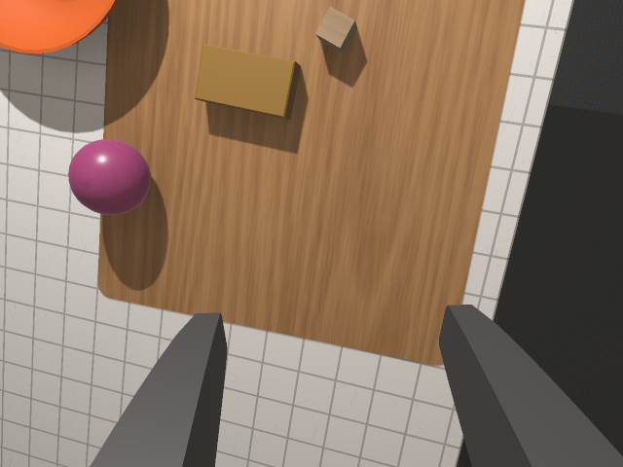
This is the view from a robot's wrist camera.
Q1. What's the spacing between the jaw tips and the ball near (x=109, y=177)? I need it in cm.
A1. The separation between the fingertips and the ball near (x=109, y=177) measures 28.9 centimetres.

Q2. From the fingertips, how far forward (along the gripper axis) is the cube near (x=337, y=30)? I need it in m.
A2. The gripper's remaining advance to be level with the cube near (x=337, y=30) is 0.274 metres.

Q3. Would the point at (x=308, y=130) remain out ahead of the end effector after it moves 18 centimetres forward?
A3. Yep

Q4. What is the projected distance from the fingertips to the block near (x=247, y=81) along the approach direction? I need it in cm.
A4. Along the tool axis, the block near (x=247, y=81) sits beyond the tool tip by 27.4 centimetres.

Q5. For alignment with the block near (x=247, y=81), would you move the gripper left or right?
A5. Measured against the claw, the block near (x=247, y=81) lies left.

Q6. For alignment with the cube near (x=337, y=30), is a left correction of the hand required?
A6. Nope

